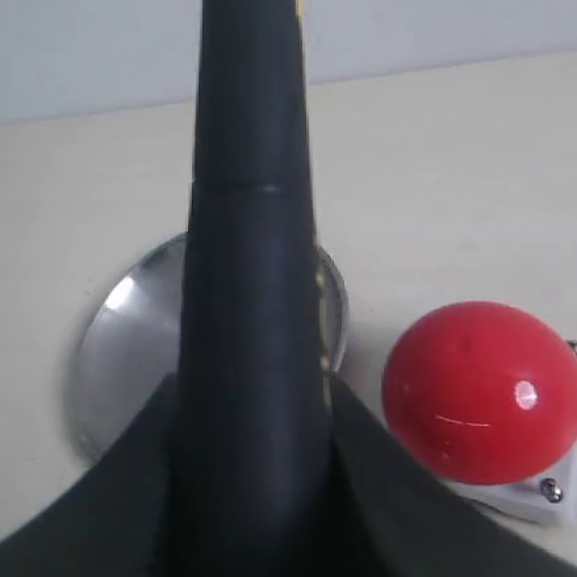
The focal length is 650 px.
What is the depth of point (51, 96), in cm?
73.5
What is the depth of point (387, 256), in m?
0.437
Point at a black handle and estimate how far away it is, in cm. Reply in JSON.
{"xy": [249, 289], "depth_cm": 8.7}
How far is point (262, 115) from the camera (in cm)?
9.9
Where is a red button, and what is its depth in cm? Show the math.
Pixel: (483, 388)
Edges: (485, 301), (485, 485)
Span in the image = 485 - 301 = 184 px
Actual span ≈ 8.3 cm
Distance from the camera = focal length * actual span / span in the image = 650 * 8.3 / 184 = 29.3 cm
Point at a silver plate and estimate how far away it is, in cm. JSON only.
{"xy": [130, 343], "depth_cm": 47.1}
